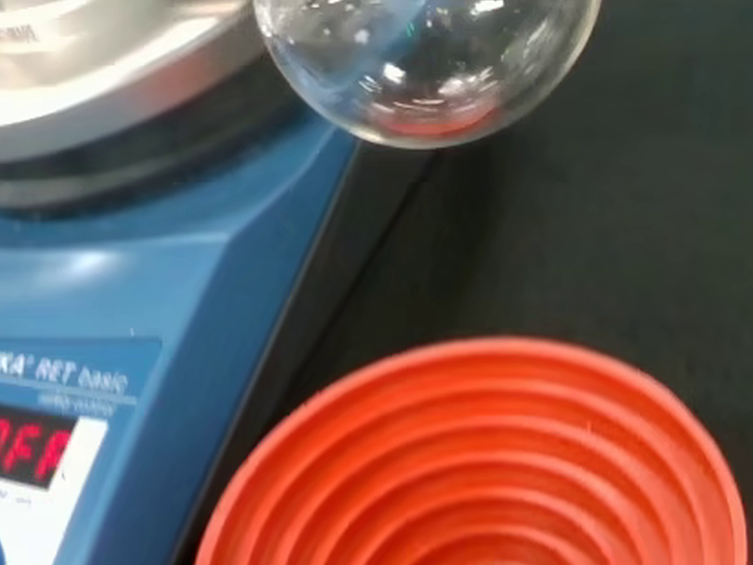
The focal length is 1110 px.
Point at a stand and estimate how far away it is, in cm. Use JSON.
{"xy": [491, 544], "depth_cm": 21.9}
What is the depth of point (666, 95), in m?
0.35
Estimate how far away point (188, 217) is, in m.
0.28
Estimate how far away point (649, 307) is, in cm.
28.5
